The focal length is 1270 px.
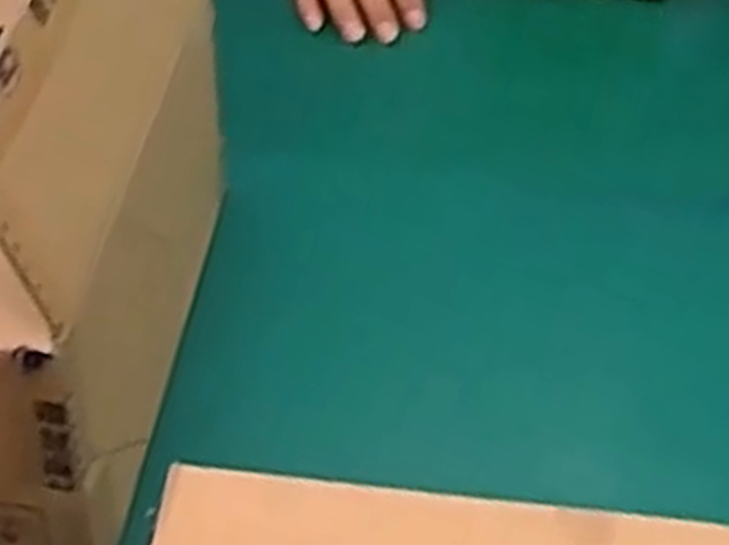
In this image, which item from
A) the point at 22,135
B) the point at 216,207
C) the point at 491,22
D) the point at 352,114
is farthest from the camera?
the point at 491,22

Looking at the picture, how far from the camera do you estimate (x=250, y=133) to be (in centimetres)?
81.8

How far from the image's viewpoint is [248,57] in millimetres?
885

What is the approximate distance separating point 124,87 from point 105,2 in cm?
3.7

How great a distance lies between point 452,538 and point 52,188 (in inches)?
7.95

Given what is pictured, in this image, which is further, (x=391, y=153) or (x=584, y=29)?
(x=584, y=29)

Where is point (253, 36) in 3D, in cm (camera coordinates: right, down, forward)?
(-8.0, -17.1, 90.8)

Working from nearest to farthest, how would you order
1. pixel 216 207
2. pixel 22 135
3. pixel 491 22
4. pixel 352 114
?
1. pixel 22 135
2. pixel 216 207
3. pixel 352 114
4. pixel 491 22

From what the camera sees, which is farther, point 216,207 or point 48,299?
point 216,207

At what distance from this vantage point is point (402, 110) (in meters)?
0.861

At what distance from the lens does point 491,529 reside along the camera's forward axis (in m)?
0.388

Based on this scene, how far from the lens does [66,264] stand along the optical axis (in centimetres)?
47.6

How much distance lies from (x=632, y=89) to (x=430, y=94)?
0.478 feet

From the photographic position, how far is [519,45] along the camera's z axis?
36.37 inches

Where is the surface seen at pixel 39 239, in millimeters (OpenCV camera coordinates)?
(-120, -12, 460)

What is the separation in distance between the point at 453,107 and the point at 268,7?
17.2cm

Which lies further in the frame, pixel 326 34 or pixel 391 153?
pixel 326 34

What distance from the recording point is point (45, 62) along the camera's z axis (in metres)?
0.480

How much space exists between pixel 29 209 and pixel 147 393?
0.613 ft

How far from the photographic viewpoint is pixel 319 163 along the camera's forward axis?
0.804 meters

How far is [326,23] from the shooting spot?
0.911m

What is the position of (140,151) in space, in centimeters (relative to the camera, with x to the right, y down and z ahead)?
(-9.9, -5.4, 55.6)

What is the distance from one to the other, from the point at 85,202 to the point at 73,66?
0.055m
